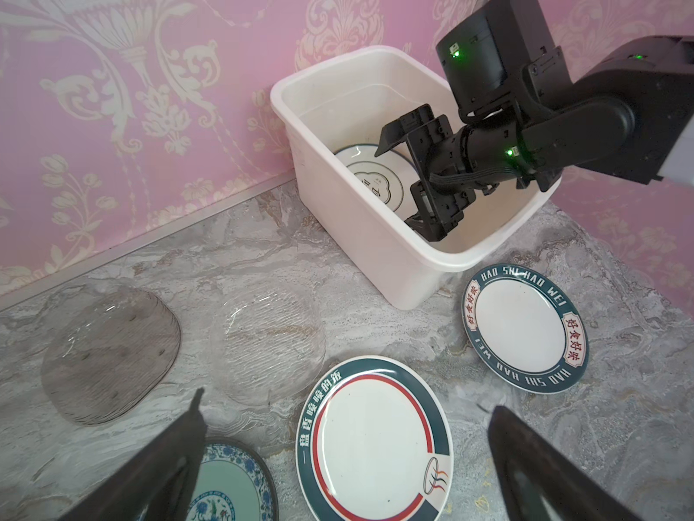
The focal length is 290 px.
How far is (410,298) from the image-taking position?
1.142ft

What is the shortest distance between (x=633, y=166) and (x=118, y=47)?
45.9cm

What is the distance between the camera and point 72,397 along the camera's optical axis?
0.990 feet

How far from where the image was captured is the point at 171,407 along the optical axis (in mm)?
308

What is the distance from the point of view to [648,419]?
0.36 m

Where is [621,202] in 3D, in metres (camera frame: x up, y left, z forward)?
(0.095, -0.473, 0.502)

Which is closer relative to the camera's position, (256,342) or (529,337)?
(256,342)

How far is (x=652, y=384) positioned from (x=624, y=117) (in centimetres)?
41.0

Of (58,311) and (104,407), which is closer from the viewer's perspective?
(104,407)

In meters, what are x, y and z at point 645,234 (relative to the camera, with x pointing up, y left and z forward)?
(0.042, -0.510, 0.499)

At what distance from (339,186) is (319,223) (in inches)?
5.20

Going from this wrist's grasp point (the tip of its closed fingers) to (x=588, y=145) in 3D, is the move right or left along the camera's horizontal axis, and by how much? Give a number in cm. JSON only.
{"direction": "right", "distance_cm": 14.1}

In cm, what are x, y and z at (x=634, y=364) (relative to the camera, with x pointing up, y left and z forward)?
(-13.0, -38.6, 39.4)

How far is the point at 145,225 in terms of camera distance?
1.304ft

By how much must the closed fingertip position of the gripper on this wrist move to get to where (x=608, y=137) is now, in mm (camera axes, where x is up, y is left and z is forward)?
(112, -144, 64)

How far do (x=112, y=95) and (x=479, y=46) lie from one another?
388 mm

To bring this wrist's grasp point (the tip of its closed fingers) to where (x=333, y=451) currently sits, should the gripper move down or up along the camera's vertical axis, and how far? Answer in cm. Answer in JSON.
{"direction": "down", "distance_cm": 13.5}

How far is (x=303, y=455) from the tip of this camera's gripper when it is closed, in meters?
0.25

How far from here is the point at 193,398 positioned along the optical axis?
31.4 centimetres

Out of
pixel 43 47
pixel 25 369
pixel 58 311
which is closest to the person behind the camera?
pixel 43 47

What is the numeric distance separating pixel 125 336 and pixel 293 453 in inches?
8.85

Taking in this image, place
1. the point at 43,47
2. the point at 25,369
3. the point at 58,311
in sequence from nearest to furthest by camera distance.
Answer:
the point at 43,47 < the point at 25,369 < the point at 58,311

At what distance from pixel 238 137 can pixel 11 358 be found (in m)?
0.35

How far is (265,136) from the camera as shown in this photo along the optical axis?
45.5 centimetres

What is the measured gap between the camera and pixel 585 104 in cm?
16.1

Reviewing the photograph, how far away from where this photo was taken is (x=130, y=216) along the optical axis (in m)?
0.40

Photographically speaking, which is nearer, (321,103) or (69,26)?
(69,26)
